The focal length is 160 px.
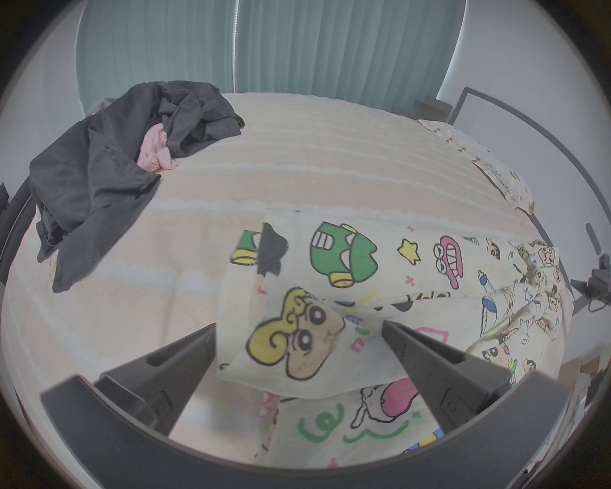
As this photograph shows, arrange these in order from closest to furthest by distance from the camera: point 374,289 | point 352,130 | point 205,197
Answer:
point 374,289
point 205,197
point 352,130

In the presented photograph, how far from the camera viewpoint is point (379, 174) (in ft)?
0.696

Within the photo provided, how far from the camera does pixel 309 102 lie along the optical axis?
569 mm

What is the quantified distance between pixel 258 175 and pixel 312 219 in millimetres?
100

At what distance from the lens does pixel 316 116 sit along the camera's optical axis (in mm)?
395

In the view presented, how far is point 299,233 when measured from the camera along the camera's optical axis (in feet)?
0.362

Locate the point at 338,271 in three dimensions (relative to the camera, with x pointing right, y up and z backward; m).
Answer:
(0.021, -0.017, -0.101)

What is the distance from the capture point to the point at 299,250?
0.341ft

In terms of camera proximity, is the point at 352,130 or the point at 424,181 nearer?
the point at 424,181

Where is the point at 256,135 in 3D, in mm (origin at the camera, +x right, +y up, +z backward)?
(-85, 194, -255)

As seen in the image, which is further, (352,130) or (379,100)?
(379,100)

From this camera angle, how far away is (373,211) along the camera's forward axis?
15.9 centimetres

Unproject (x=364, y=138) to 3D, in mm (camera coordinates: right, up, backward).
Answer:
(130, 231, -311)

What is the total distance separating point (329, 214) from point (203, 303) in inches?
4.80

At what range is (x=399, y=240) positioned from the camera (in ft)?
0.400

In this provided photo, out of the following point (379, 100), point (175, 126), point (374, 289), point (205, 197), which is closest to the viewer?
point (374, 289)

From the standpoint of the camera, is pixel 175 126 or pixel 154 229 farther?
pixel 175 126

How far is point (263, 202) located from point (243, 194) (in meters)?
0.025

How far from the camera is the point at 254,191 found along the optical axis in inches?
6.21

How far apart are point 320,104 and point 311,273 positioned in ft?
2.490

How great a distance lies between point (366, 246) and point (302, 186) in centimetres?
9.7

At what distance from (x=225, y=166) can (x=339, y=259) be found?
181 millimetres

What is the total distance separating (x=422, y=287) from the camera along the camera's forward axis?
10.3 cm
